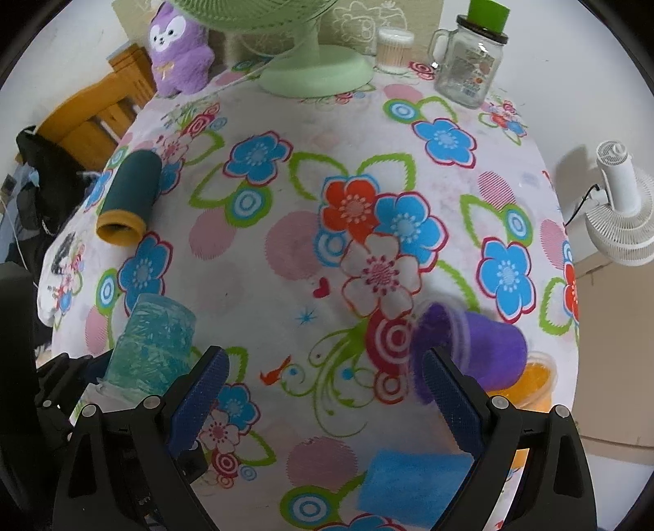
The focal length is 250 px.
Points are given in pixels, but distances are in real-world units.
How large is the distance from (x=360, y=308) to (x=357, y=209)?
0.295ft

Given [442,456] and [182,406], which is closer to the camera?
[182,406]

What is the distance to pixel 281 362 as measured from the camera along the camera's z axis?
19.1 centimetres

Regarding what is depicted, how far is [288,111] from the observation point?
0.881ft

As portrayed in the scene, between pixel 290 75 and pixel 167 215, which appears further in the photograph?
pixel 290 75

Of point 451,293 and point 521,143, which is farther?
point 521,143

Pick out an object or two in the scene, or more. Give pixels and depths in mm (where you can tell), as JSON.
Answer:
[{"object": "swab box", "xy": [394, 49]}, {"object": "white fan", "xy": [617, 213]}, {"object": "purple cup", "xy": [474, 351], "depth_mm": 116}, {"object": "glass jar", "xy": [469, 65]}, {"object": "orange cup", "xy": [531, 387]}, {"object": "purple plush", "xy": [179, 53]}]

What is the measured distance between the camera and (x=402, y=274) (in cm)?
20.4

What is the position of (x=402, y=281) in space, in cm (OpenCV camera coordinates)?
(6.4, 0.2, 20.3)

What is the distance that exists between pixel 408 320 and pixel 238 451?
7.21 inches

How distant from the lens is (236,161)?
24.9 centimetres

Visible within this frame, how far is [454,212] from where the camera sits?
217 millimetres

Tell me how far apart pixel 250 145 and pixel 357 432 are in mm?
310

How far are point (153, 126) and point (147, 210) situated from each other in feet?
0.73

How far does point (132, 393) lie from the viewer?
0.11m

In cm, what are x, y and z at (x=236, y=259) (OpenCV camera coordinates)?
(-7.9, -1.8, 21.6)

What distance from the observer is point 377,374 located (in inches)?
7.25

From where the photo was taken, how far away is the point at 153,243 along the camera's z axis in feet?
0.75
